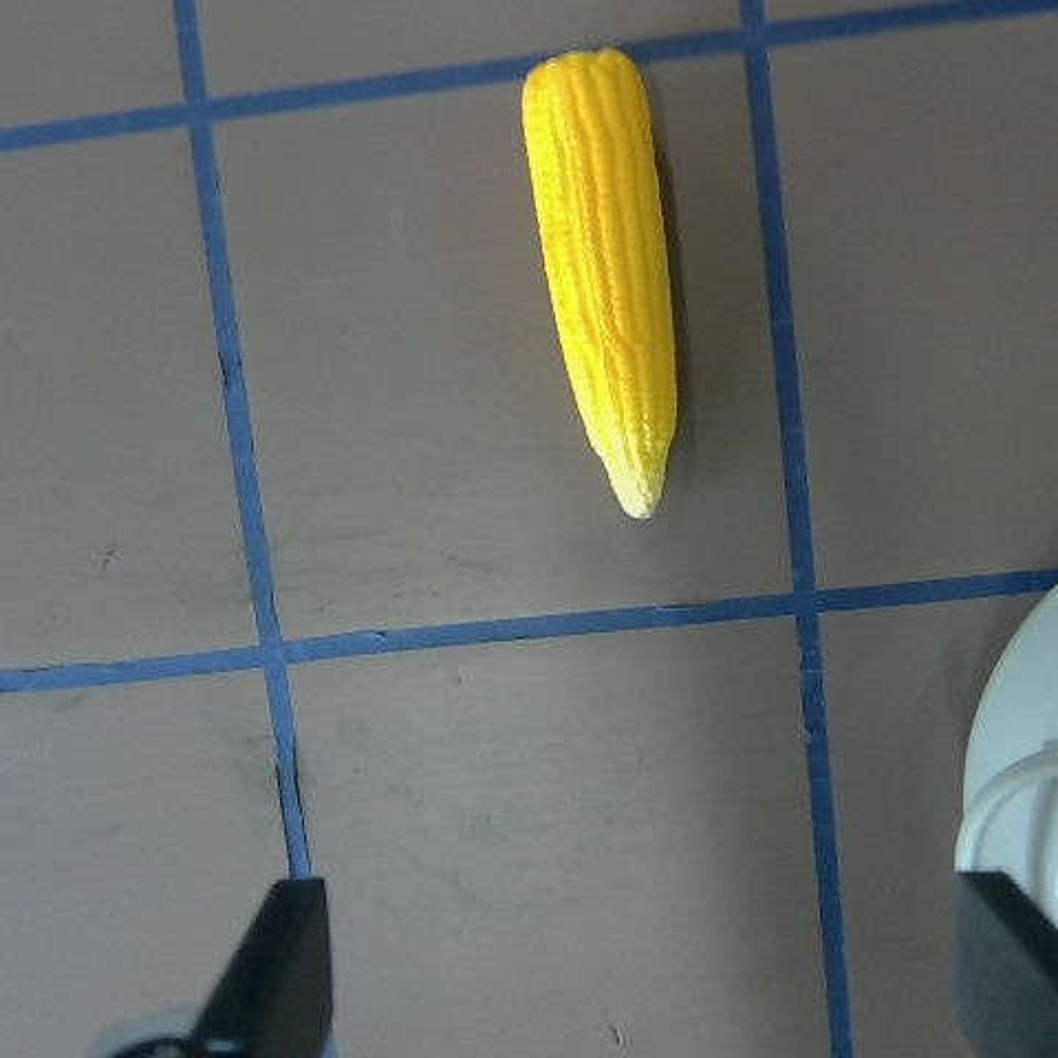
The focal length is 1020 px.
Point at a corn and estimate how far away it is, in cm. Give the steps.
Pixel: (583, 100)
Edge pixels: (577, 52), (640, 515)
Apparent size = sqrt((640 - 577)^2 + (515 - 52)^2) = 467 px
Actual size ≈ 18.6 cm
Distance = focal length * actual size / apparent size = 1020 * 18.6 / 467 = 40.6 cm
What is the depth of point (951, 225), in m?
0.427
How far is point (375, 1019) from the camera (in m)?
0.479
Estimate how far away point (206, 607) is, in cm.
46.3
